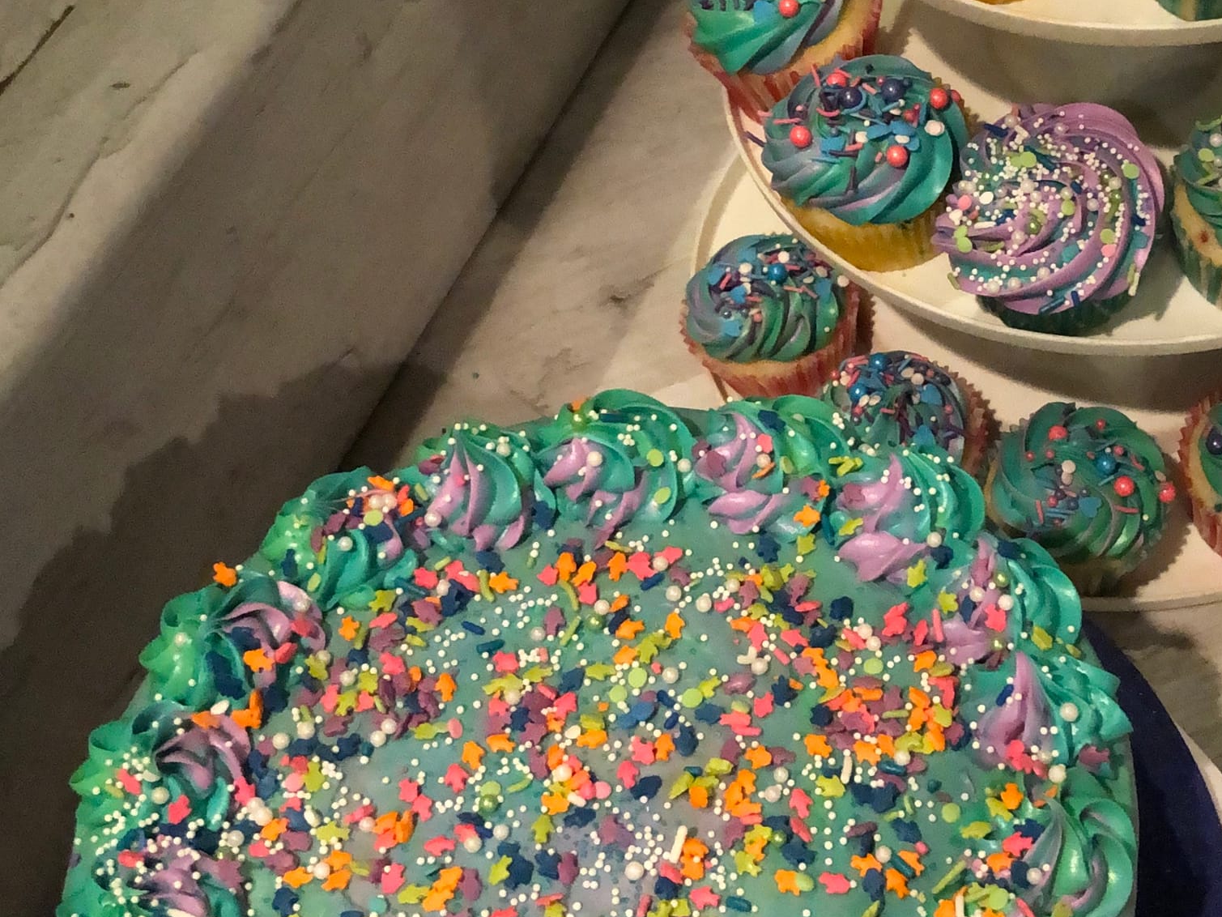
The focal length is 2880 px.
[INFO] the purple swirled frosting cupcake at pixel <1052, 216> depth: 88.4 cm.
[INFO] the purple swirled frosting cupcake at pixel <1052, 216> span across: 7.3 cm.
